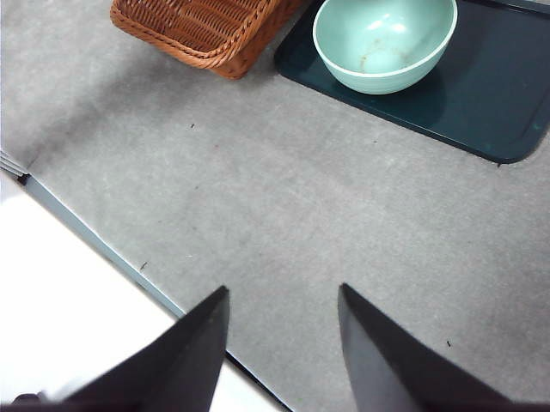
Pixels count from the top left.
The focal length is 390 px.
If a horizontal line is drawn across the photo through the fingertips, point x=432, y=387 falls below it.
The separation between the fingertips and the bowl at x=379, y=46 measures 13.3 inches.
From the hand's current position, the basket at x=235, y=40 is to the left.
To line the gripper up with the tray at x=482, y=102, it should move 6.9 inches right and 1.3 inches up.
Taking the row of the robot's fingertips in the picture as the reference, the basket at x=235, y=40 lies above it.
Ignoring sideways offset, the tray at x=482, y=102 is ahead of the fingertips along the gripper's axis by 9.7 inches.
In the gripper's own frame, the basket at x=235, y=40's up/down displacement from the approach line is 3.3 inches up.
